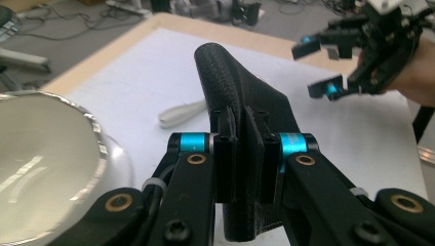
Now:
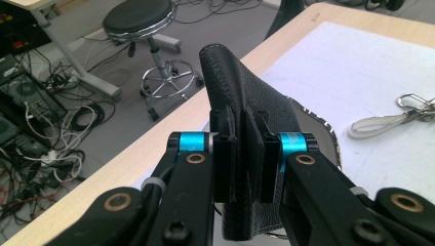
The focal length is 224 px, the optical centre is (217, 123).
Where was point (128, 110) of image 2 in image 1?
out of view
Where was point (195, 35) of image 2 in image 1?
[69, 52]
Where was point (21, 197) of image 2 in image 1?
out of view
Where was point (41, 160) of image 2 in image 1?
out of view
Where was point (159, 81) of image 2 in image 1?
hidden
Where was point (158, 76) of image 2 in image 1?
hidden
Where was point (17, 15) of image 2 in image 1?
out of view
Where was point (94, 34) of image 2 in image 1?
out of view
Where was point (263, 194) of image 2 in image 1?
on the gripper
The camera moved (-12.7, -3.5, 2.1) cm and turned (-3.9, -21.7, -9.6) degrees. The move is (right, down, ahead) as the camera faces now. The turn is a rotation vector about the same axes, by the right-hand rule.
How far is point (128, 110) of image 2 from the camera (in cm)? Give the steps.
Match in image 1: out of view, so can't triangulate
Depth by eye ~ 133.4 cm
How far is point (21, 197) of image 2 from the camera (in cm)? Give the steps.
Match in image 1: out of view, so can't triangulate
Depth by eye ~ 104.5 cm
